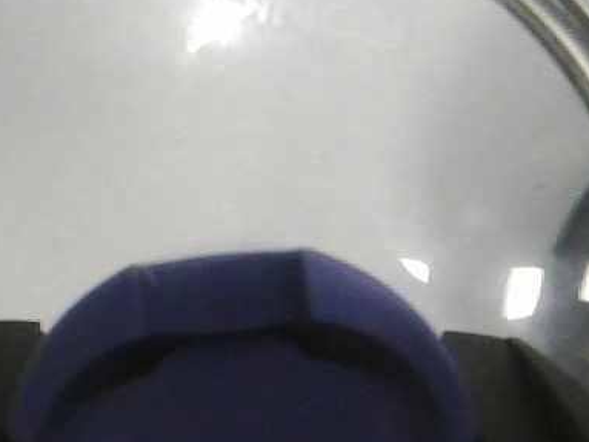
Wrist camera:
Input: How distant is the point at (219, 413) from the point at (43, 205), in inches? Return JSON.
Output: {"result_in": 8}
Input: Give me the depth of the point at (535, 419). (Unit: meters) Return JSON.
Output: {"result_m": 0.09}
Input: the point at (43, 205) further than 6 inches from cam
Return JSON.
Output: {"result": true}
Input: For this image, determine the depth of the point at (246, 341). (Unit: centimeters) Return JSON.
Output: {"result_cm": 8}
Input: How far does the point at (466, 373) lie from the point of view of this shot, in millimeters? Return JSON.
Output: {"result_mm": 101}
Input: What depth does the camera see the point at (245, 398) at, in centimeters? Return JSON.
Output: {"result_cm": 8}
